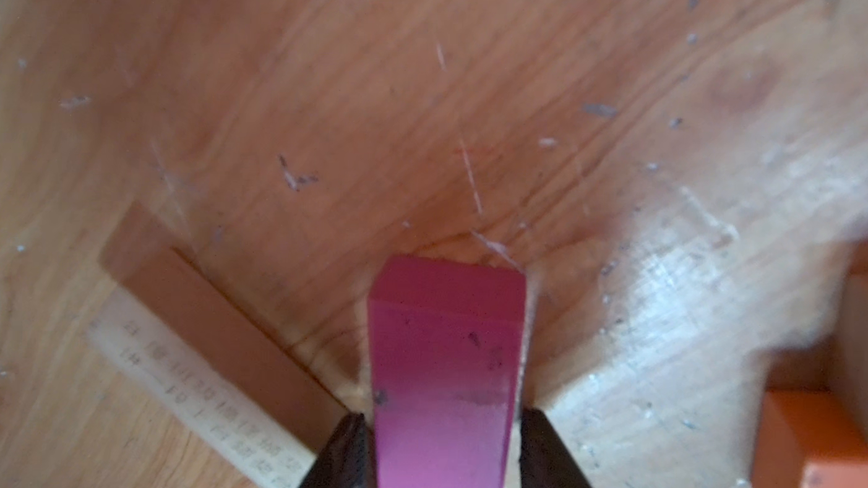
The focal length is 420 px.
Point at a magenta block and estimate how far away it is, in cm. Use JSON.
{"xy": [443, 308], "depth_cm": 7.4}
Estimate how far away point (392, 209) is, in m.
0.08
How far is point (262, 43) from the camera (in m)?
0.08
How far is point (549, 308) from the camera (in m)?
0.09
